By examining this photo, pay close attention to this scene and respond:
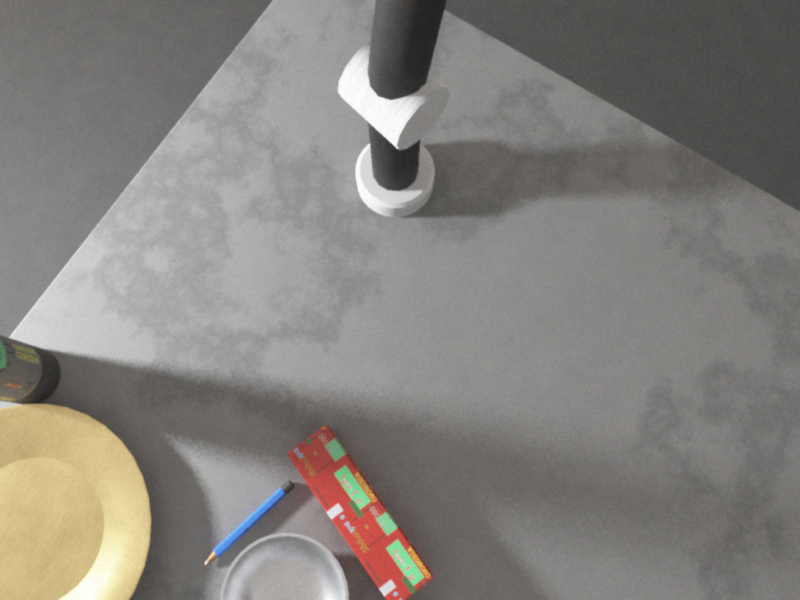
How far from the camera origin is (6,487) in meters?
0.71

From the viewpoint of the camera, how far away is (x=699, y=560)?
701 millimetres

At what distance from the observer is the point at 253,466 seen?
0.72 meters

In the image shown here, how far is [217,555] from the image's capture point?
694 mm

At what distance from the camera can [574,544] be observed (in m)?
0.70

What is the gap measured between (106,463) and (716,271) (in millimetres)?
667

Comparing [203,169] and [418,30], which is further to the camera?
[203,169]

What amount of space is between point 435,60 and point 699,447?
51.4cm

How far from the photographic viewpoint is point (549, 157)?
2.614 ft

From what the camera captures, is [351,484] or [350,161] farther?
[350,161]

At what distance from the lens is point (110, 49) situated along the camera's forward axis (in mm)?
1529

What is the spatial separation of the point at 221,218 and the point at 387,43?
34.1cm

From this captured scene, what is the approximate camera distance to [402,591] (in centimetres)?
66.0

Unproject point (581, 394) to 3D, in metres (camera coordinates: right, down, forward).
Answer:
(0.189, 0.098, 0.738)

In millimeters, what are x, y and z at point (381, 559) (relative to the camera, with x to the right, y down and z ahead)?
(-17, 244, 667)

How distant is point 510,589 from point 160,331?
0.44 metres

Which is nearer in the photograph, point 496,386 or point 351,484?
point 351,484

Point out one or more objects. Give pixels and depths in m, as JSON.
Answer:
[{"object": "box", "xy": [360, 515], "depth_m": 0.676}]
